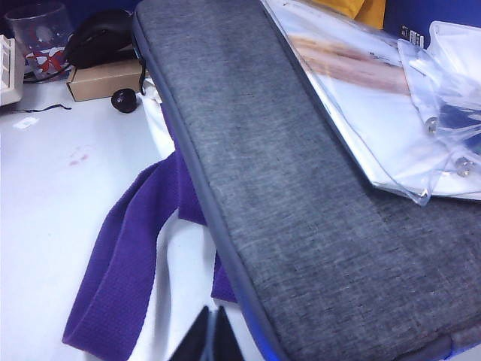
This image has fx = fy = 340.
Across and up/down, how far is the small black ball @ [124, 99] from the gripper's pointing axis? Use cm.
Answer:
Move the gripper 14.3 centimetres to the left and 5.2 centimetres down.
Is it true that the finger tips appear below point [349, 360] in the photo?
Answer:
No.
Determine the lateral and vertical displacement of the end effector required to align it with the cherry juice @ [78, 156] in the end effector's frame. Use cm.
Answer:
The in-plane displacement from the gripper axis to the cherry juice @ [78, 156] amounts to 17.1 centimetres to the left and 8.6 centimetres down.
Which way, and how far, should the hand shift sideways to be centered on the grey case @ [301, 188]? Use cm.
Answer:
About 3.7 centimetres to the right, I think.
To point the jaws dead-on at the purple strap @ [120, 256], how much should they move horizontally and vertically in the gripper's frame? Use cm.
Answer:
The alignment correction needed for the purple strap @ [120, 256] in gripper coordinates is 6.5 centimetres to the left and 6.1 centimetres down.
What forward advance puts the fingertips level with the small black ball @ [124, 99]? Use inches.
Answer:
Approx. 13.3 inches.
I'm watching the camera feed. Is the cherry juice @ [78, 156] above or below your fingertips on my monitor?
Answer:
In the image, the cherry juice @ [78, 156] is above the fingertips.
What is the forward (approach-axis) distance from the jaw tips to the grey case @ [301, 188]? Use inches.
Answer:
About 3.6 inches along the axis.
